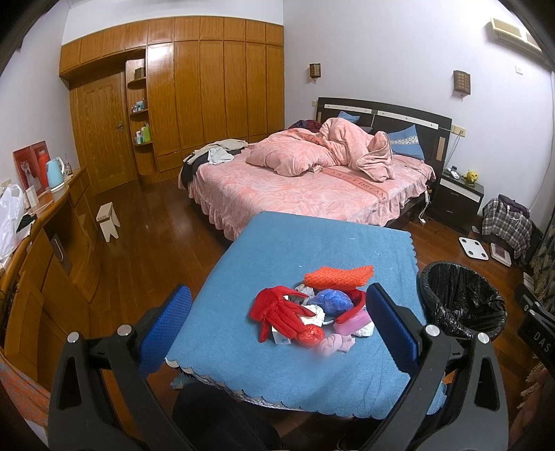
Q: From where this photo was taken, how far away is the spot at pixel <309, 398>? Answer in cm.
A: Approximately 28.6cm
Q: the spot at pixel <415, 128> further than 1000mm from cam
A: Yes
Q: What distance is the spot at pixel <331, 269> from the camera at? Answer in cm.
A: Approximately 52.0cm
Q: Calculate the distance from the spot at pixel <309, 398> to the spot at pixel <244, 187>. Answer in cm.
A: Approximately 104.7cm
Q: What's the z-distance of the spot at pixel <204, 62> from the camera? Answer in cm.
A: Approximately 226.3cm
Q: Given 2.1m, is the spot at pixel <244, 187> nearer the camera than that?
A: Yes
